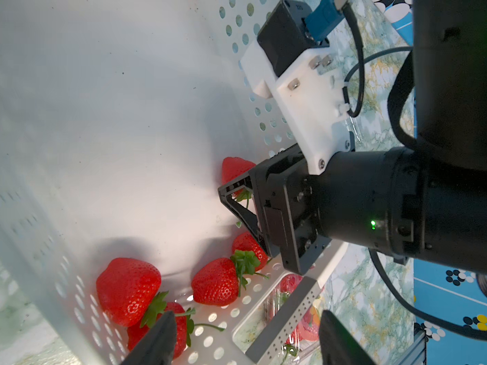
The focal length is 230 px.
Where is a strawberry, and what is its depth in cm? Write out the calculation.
Position in the image: (128, 283)
Opposite edges: (100, 274), (149, 303)
Size in the image = sqrt((149 - 100)**2 + (303 - 274)**2) = 57 px
Physical size ~ 4.1 cm
Depth = focal length * physical size / size in the image = 230 * 4.1 / 57 = 16.5 cm
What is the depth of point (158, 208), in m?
0.200
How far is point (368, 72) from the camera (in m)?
0.448
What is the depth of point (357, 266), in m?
0.417
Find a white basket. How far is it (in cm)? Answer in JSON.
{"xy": [80, 110], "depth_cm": 16.7}
